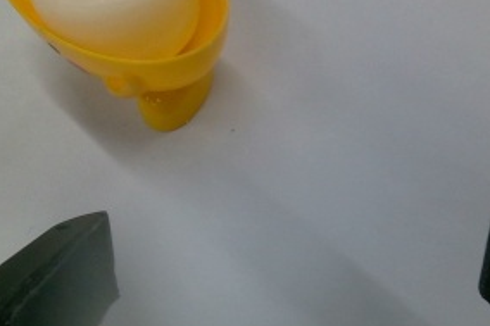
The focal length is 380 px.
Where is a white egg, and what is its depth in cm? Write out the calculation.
Location: (128, 25)
Opposite edges: (49, 26), (194, 26)
Size in the image = 194 − 49 = 145 px
Real size ≈ 5.6 cm
Depth = focal length × real size ÷ size in the image = 380 × 5.6 ÷ 145 = 14.7 cm
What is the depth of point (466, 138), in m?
0.167
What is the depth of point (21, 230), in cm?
17.2
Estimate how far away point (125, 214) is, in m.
0.170
